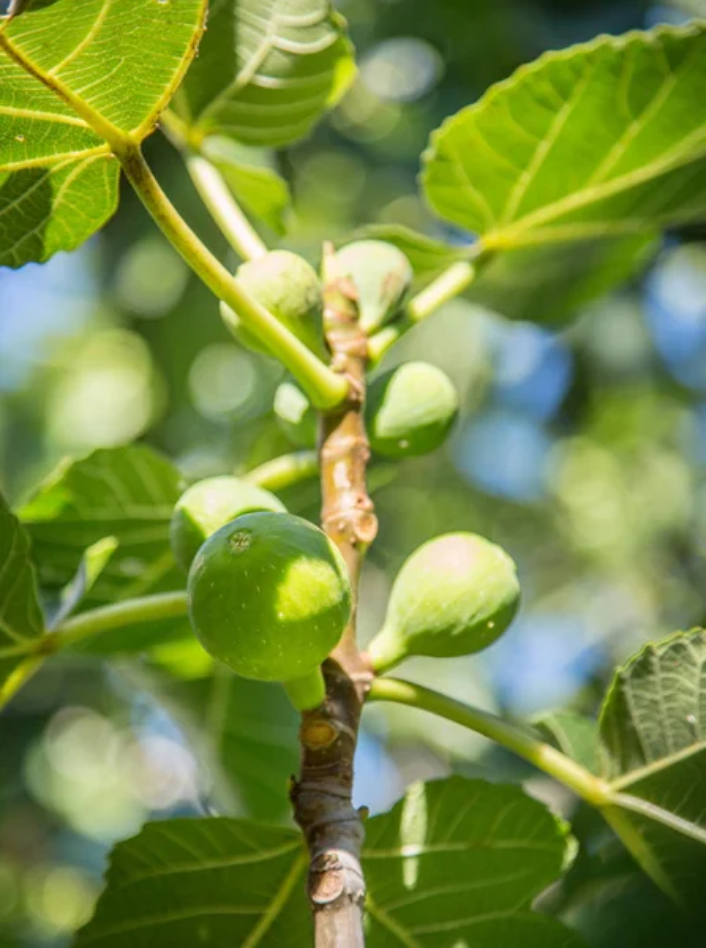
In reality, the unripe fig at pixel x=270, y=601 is thirty-seven millimetres wide.
